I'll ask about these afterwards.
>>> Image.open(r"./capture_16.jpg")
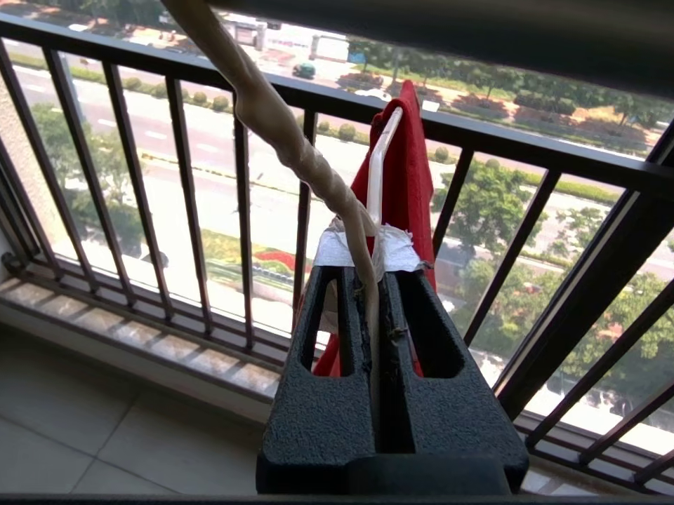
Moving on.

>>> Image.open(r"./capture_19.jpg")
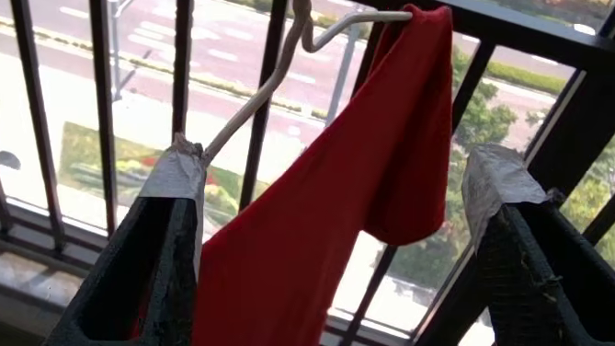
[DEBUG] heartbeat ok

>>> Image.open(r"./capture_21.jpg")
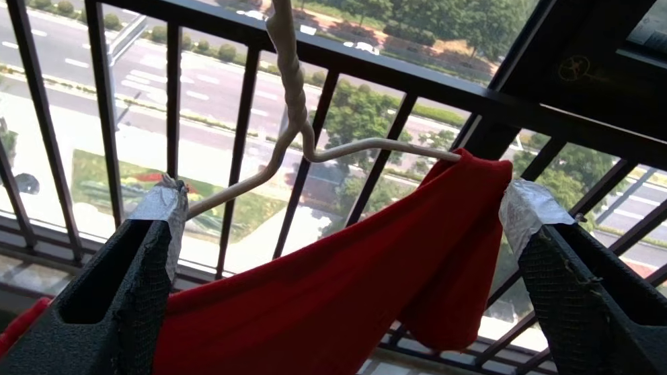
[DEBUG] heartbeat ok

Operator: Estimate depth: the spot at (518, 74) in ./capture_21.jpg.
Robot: 0.66m from the camera.
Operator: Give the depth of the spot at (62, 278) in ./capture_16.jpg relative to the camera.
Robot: Depth: 1.39m.
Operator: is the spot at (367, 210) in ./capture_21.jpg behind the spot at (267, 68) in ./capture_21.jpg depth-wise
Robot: yes
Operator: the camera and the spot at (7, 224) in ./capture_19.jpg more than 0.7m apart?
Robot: yes
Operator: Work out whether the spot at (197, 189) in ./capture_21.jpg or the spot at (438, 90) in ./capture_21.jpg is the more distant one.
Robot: I'd go with the spot at (197, 189) in ./capture_21.jpg.
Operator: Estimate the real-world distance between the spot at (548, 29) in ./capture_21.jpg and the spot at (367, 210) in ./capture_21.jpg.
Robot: The distance is about 0.46m.
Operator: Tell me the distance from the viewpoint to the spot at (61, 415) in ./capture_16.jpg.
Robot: Depth: 1.37m.
